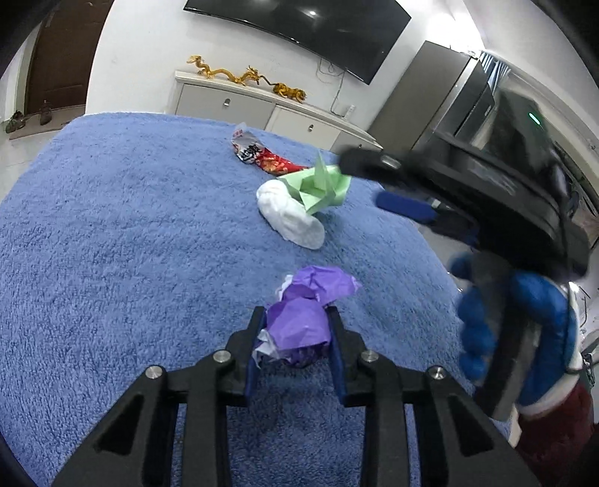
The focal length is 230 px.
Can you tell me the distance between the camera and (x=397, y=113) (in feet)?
5.726

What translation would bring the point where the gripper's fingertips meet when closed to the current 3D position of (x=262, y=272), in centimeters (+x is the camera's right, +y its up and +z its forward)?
(-2.5, 2.0, 4.0)

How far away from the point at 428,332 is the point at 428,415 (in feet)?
0.626

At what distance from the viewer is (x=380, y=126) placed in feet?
6.333

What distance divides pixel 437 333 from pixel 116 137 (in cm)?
45.7

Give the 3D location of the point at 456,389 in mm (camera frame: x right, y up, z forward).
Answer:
(54, -46, 52)

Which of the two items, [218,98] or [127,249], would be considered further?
[218,98]

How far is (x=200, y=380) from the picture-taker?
0.061m

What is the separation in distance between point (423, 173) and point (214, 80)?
1373mm

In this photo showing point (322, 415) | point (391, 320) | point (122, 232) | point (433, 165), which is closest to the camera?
point (433, 165)

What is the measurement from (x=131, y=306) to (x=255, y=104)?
1398mm

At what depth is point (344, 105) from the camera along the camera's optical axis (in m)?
1.704

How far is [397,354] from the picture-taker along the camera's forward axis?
17.0 centimetres

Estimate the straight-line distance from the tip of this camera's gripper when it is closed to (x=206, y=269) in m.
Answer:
0.068

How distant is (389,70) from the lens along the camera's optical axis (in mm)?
1517

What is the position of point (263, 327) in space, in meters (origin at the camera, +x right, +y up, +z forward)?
(-0.015, -0.034, 0.101)

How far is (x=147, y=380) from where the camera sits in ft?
0.186

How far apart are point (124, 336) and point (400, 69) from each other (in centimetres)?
256.6

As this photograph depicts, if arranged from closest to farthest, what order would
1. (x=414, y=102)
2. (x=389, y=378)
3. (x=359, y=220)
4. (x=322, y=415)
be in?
(x=389, y=378) < (x=322, y=415) < (x=359, y=220) < (x=414, y=102)

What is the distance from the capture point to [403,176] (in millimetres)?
101

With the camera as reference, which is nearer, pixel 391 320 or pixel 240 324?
pixel 240 324

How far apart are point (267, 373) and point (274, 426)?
0.108 ft

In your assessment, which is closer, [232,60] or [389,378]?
[389,378]

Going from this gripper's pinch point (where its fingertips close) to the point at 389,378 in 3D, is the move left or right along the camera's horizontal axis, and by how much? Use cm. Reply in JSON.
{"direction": "right", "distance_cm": 3.1}

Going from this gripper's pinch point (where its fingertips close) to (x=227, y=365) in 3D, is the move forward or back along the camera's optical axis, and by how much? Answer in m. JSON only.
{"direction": "back", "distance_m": 0.060}

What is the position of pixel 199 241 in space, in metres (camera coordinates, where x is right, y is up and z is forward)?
(-0.073, 0.008, 0.162)

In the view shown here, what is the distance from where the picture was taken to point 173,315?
11.7cm
